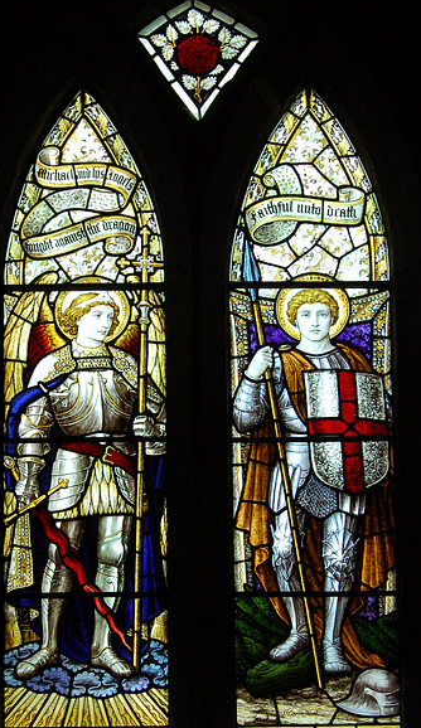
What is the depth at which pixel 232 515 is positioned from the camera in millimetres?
5568

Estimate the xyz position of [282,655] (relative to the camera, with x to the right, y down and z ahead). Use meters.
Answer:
(0.34, 1.36, 5.53)

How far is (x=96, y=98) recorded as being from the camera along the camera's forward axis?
602 cm

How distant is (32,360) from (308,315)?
4.49ft

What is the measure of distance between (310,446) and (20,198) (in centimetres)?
191

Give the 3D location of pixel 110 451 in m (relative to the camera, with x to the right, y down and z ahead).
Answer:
(-0.48, 0.42, 5.69)

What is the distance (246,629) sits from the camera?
18.2 ft

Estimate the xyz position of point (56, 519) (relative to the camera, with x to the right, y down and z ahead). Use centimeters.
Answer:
(-73, 74, 563)

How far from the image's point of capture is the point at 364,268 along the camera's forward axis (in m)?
5.88

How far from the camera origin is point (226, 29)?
20.0 feet

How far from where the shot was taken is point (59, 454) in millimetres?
5690

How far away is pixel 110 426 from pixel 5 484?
0.57 m

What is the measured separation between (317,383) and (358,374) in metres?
0.21

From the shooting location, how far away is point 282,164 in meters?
5.98

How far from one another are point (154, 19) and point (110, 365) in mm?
1810

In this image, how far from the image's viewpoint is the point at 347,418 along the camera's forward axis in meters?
5.71

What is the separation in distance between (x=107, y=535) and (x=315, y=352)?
134 centimetres

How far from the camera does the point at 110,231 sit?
19.4 ft
